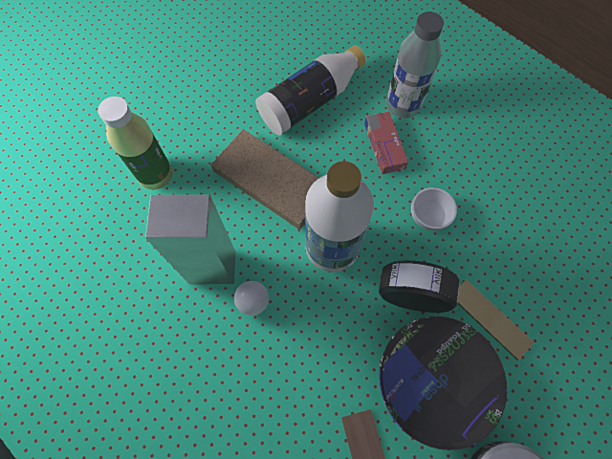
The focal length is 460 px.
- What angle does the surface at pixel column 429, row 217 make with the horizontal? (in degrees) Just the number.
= 0
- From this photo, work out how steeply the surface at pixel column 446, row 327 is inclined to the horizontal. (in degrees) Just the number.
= 45
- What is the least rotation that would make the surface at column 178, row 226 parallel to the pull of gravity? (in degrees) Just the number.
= 90
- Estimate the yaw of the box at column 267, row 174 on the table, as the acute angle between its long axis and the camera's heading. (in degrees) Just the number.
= 54
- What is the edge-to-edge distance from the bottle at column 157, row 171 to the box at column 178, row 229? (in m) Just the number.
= 0.100
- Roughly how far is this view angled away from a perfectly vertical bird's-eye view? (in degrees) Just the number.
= 21
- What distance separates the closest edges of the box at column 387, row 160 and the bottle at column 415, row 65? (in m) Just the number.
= 0.012
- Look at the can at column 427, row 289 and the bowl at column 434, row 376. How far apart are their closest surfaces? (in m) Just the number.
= 0.006
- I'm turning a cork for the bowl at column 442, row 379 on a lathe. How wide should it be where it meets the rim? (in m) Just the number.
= 0.132
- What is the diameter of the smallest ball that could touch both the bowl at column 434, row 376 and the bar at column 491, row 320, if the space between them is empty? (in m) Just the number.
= 0.031
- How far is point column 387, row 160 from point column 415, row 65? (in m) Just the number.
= 0.119
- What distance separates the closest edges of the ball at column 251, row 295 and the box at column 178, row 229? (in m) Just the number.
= 0.013
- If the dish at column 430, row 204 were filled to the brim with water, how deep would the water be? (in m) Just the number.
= 0.021
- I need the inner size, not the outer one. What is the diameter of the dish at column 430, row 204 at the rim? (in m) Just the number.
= 0.051
